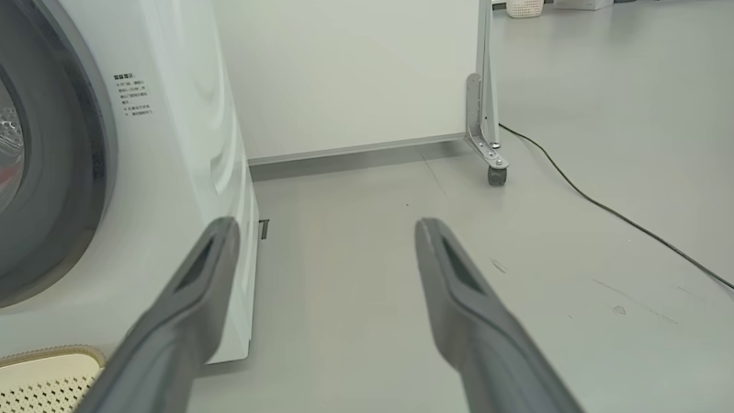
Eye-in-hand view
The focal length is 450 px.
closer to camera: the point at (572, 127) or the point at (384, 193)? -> point at (384, 193)
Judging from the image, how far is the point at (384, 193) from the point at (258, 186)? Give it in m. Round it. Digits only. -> 0.35
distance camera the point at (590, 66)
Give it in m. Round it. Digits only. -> 2.03
